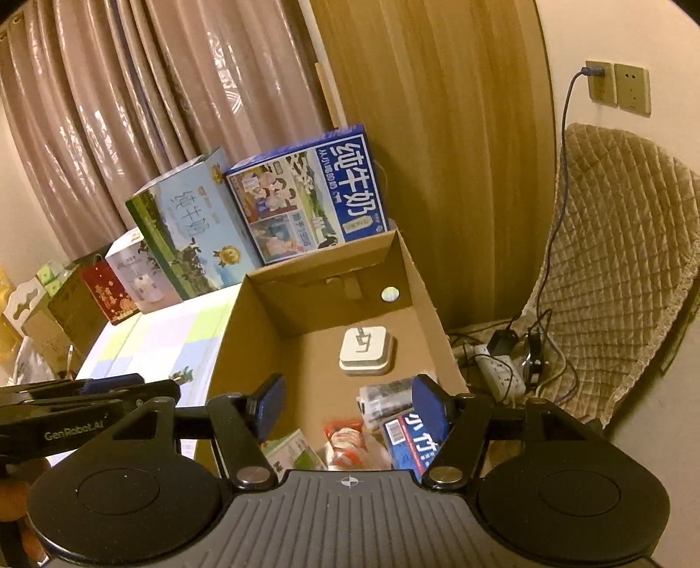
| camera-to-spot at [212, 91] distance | 46.1 inches |
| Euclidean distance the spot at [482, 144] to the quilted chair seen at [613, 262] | 15.3 inches |
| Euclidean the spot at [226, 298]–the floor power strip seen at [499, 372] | 24.2 inches |
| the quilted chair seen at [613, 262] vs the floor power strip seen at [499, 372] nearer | the quilted chair |
